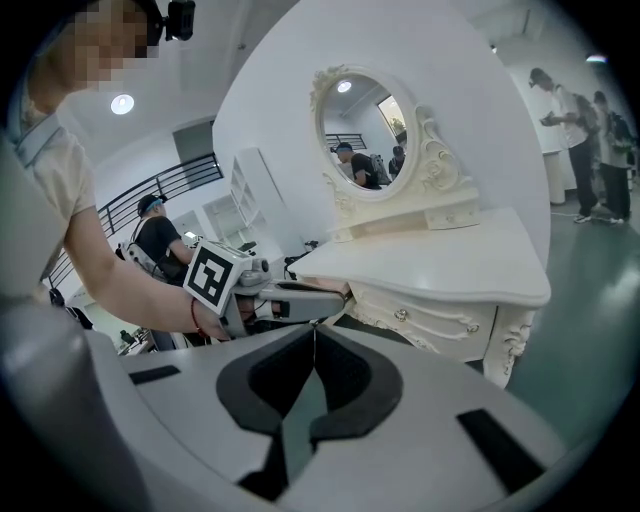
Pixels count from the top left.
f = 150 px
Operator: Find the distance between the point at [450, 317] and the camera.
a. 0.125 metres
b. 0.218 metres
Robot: b
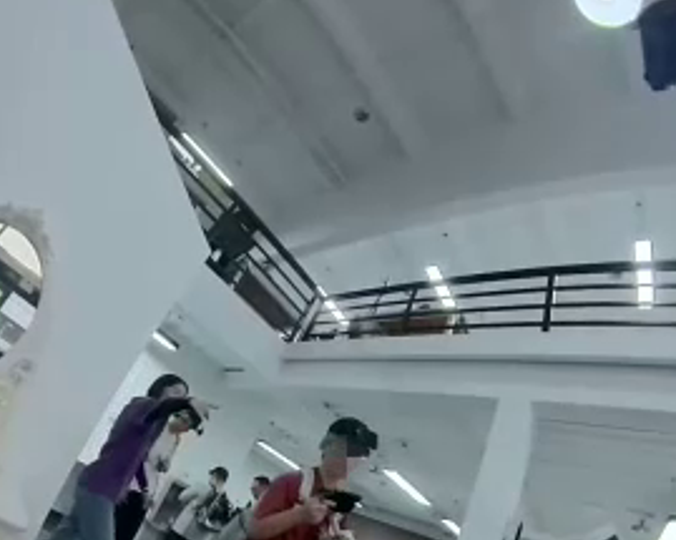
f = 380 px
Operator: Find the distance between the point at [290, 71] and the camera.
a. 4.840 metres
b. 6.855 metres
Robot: a
